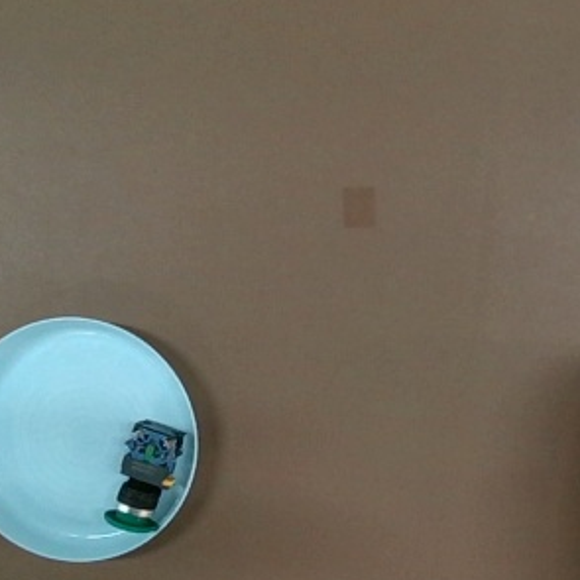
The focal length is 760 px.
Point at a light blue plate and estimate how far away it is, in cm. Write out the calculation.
Location: (52, 400)
Edge pixels: (73, 319), (73, 561)
Size in pixels = 561 − 319 = 242 px
Real size ≈ 18.4 cm
Distance = focal length × real size ÷ size in pixels = 760 × 18.4 ÷ 242 = 57.8 cm
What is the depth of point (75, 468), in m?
0.586
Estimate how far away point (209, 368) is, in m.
0.581
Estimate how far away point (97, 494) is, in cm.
58.7
